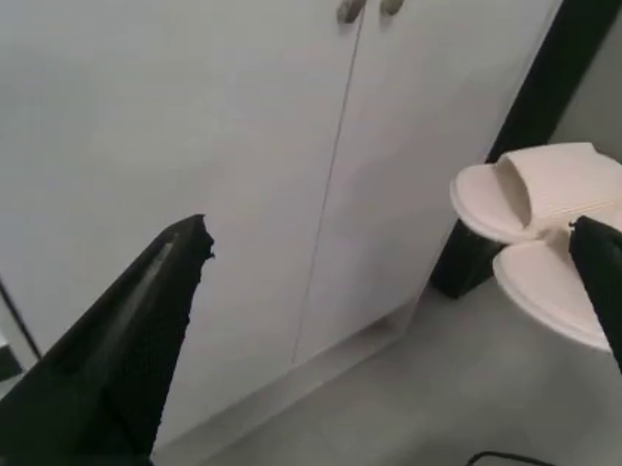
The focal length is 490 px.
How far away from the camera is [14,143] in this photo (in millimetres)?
244

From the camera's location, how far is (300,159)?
0.397m

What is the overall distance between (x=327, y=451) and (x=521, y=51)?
2.122ft

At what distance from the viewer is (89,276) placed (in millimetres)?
322

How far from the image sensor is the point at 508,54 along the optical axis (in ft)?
1.620

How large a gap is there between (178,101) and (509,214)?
20.8cm

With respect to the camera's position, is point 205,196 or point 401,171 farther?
point 401,171

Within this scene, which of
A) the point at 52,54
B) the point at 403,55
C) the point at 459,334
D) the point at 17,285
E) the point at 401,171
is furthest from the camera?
the point at 459,334

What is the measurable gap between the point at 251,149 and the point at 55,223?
0.135 metres

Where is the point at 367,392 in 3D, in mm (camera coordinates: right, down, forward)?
(102, 288, 859)

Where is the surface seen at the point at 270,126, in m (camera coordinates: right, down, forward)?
(-0.028, -0.076, 0.355)

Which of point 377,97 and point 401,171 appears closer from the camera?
point 377,97

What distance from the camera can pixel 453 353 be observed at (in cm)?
94.6

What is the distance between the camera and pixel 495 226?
0.282 meters

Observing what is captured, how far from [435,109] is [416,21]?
0.363ft

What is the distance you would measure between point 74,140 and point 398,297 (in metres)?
0.583

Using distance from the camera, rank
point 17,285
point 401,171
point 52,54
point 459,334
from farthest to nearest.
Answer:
point 459,334
point 401,171
point 17,285
point 52,54

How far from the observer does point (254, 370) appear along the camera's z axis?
58.0 cm

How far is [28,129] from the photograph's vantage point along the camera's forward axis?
0.804 ft

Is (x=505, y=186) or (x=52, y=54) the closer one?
(x=52, y=54)

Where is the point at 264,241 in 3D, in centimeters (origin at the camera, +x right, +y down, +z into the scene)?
(-3.9, 0.8, 43.1)

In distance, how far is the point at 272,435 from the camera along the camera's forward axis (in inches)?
30.63

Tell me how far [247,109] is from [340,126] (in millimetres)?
99
